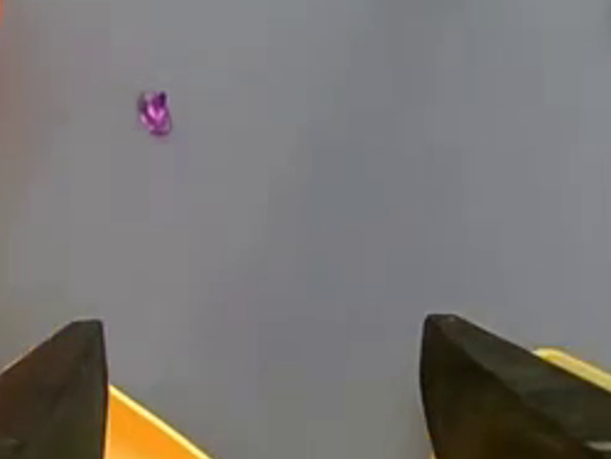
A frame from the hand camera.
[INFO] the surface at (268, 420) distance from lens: 357 millimeters
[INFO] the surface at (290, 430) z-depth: 359 millimeters
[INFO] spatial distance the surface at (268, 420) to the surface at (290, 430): 11 millimeters
